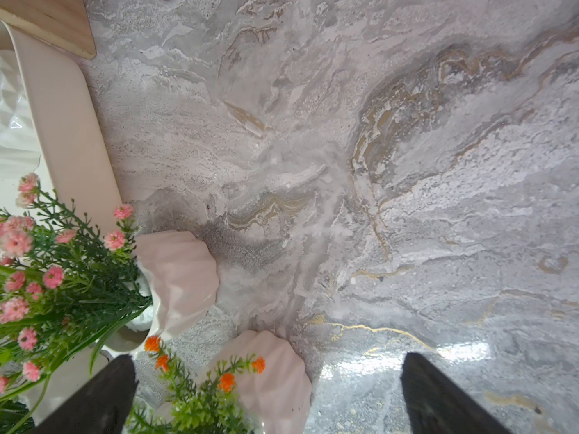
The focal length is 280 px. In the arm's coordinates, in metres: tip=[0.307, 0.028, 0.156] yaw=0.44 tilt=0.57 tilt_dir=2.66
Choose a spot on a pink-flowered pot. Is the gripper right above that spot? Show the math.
Pink-flowered pot: at (181, 279)
Where the gripper would land: (329, 275)
Offset right in the picture: about -0.109 m
Offset up in the picture: about -0.001 m
Picture right, in the arm's axes = (cos(yaw), sin(yaw)) = (cos(0.44), sin(0.44)) = (0.905, 0.426)
Picture up, in the arm's axes = (-sin(yaw), cos(yaw)) = (-0.426, 0.905)
Move = offset right * picture right + offset up * picture up = -0.109 * (0.905, 0.426) + (-0.001) * (-0.426, 0.905) = (-0.098, -0.047) m
Target = tip + move = (0.307, 0.028) + (-0.098, -0.047) = (0.209, -0.019) m
Length of the move = sqrt((-0.098)^2 + (-0.047)^2) = 0.109 m
Lined up (within 0.02 m)? 0.109 >= 0.02, so no
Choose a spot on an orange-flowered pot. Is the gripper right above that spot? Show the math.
Orange-flowered pot: at (274, 385)
Where the gripper would land: (329, 275)
Offset right in the picture: about -0.031 m
Offset up in the picture: about -0.066 m
Picture right, in the arm's axes = (cos(yaw), sin(yaw)) = (cos(0.44), sin(0.44)) = (0.905, 0.426)
Picture up, in the arm's axes = (-sin(yaw), cos(yaw)) = (-0.426, 0.905)
Move = offset right * picture right + offset up * picture up = -0.031 * (0.905, 0.426) + (-0.066) * (-0.426, 0.905) = (0.000, -0.073) m
Target = tip + move = (0.307, 0.028) + (0.000, -0.073) = (0.307, -0.045) m
Length of the move = sqrt(0.000^2 + (-0.073)^2) = 0.073 m
Lined up (within 0.02 m)? 0.073 >= 0.02, so no
